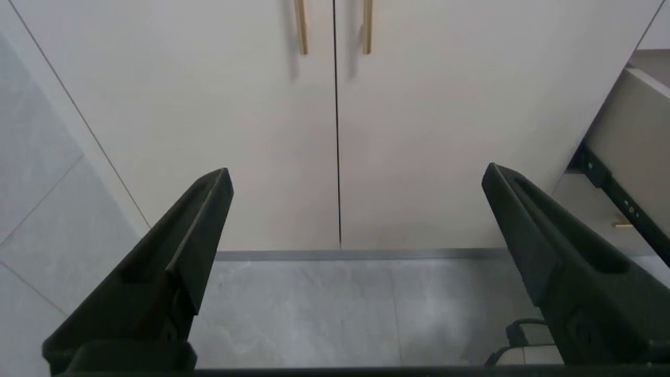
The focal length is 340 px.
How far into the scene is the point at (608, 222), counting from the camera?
642 millimeters
